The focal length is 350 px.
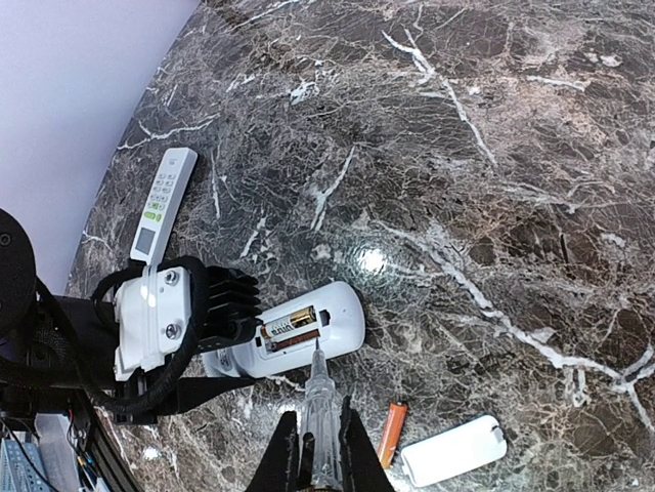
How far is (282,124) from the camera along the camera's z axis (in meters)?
0.307

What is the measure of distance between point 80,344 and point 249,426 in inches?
5.76

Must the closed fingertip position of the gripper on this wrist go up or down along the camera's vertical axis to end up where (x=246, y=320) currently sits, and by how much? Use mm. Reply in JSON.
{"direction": "up", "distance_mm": 20}

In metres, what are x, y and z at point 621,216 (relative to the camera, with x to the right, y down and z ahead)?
(0.173, -0.017, 0.147)

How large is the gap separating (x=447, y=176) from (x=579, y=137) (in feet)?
0.305

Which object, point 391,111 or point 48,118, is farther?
point 48,118

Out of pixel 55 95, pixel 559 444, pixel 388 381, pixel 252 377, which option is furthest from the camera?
pixel 55 95

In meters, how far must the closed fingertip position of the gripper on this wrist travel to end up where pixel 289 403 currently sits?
0.153

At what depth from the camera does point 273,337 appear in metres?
0.233

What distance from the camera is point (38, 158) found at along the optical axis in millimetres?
451

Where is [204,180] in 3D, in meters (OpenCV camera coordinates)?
(-0.119, -0.069, 0.350)

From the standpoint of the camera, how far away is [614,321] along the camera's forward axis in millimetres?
139

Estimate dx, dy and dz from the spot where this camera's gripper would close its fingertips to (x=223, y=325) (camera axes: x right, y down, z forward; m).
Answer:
(-0.042, -0.018, 0.054)

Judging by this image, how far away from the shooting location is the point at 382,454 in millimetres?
182

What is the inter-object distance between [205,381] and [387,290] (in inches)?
5.06

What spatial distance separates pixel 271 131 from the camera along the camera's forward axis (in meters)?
0.313

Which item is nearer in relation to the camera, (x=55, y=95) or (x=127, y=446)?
(x=127, y=446)

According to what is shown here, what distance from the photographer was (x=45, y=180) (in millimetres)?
471

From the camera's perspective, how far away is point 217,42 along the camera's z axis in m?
0.434

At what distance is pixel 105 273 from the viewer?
1.430ft

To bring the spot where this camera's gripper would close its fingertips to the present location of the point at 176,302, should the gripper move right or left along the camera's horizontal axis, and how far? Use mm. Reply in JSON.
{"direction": "left", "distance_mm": 63}

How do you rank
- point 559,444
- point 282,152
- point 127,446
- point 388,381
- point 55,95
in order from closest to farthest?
point 559,444
point 388,381
point 282,152
point 127,446
point 55,95

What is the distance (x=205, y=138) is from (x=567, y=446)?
1.382ft

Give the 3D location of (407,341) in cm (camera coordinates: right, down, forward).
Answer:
(5.4, 5.7, 20.1)

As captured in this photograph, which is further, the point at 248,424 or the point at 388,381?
the point at 248,424

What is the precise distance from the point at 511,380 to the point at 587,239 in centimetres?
9.0

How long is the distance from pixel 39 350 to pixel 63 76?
1.761 feet
